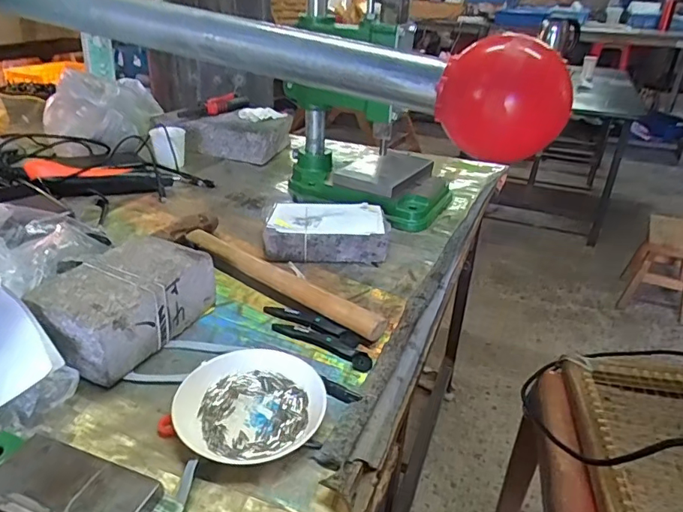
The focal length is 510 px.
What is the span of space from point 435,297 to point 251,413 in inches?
9.81

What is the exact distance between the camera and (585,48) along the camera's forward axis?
6.475ft

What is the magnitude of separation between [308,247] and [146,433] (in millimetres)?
292

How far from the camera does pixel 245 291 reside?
563 millimetres

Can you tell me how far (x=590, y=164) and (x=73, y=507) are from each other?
2.12 metres

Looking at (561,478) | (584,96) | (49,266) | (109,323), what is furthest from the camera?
(584,96)

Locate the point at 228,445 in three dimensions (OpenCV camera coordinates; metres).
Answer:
(-0.085, 0.143, 0.384)

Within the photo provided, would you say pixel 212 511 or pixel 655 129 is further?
pixel 655 129

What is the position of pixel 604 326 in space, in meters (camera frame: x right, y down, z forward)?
(0.699, 0.188, 1.352)

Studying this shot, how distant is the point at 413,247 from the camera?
67.6cm

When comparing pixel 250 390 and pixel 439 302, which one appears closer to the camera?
pixel 250 390

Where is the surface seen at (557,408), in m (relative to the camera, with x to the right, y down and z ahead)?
(0.269, 0.189, 0.633)

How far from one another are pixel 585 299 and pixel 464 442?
65.2cm

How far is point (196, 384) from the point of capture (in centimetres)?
43.4

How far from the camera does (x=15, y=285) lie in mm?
432

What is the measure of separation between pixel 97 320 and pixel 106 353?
0.03m

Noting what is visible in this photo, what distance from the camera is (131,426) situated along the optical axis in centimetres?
40.3

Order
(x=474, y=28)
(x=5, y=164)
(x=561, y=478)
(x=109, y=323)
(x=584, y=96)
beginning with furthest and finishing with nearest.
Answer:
(x=474, y=28) > (x=584, y=96) > (x=5, y=164) > (x=561, y=478) > (x=109, y=323)

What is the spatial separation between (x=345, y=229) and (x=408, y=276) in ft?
0.31

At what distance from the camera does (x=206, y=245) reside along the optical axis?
61.5cm

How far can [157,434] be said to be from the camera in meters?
0.40

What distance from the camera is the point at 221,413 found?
1.356 feet

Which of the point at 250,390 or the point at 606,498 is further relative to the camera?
the point at 606,498
